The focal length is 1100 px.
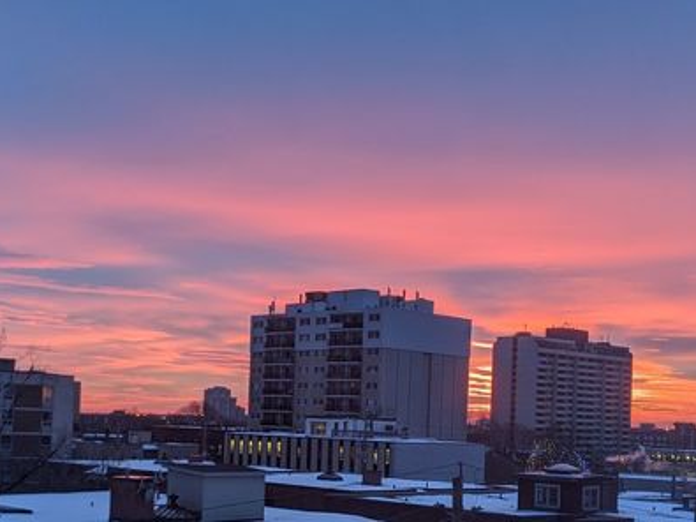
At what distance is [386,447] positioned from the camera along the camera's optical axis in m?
79.3

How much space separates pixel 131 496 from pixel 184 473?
6.82ft

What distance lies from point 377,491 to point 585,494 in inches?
552

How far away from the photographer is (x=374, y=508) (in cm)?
5281

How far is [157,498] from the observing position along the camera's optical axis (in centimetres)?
3783

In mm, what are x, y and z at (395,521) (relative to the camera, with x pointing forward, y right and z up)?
(50670, 2193, -11960)

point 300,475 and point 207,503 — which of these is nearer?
point 207,503

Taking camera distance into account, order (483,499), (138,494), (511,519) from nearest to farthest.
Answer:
(138,494), (511,519), (483,499)

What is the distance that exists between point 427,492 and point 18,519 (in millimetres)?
32758

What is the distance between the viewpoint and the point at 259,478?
109ft

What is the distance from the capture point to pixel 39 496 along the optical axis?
38.3m

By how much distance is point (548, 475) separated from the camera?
48084mm

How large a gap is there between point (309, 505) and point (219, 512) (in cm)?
2659

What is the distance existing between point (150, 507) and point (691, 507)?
3601 centimetres

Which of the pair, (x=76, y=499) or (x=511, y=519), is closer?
(x=76, y=499)

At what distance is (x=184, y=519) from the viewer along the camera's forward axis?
30895mm

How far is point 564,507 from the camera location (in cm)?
4681

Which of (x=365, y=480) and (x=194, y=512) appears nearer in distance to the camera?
(x=194, y=512)

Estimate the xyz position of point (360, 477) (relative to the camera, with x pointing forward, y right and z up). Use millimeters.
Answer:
(67784, 766, -13269)

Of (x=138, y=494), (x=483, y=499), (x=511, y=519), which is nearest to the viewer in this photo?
(x=138, y=494)

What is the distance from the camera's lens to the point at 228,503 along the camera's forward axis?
32128mm

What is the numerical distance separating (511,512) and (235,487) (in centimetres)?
1863

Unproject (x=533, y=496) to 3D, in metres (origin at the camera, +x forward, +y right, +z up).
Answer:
(48.08, 8.12, -10.33)
